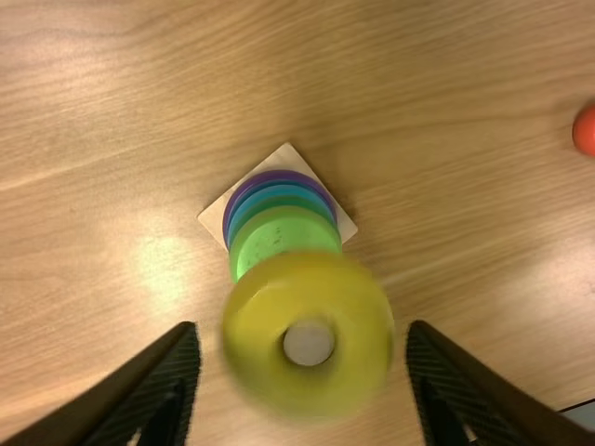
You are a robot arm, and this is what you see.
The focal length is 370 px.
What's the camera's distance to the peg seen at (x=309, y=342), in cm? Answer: 10.0 centimeters
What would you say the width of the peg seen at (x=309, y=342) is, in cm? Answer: 1.4 centimeters
